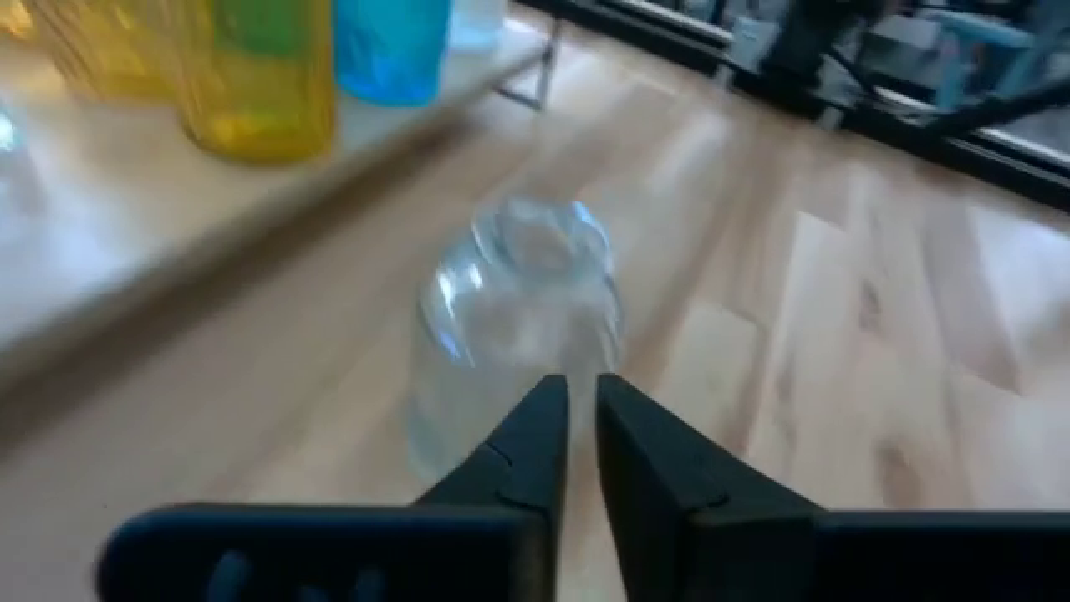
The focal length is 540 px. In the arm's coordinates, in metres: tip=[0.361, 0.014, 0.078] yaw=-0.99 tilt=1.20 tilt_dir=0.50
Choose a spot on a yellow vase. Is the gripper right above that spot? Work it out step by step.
Yellow vase: at (251, 44)
Going straight down, the gripper lands at: (508, 578)
Offset right in the image ≈ -0.115 m
Offset up in the image ≈ 0.133 m
Image right, in the arm's axes = (cos(yaw), sin(yaw)) = (cos(-0.99), sin(-0.99)) = (0.549, -0.836)
Image up, in the arm's axes = (-sin(yaw), cos(yaw)) = (0.836, 0.549)
Move = offset right * image right + offset up * image up = -0.115 * (0.549, -0.836) + 0.133 * (0.836, 0.549) = (0.048, 0.169) m
New position = tip + move = (0.361, 0.014) + (0.048, 0.169) = (0.409, 0.183) m
Length of the move = sqrt(0.048^2 + 0.169^2) = 0.176 m
Lined up (within 0.02 m)? 0.176 >= 0.02, so no
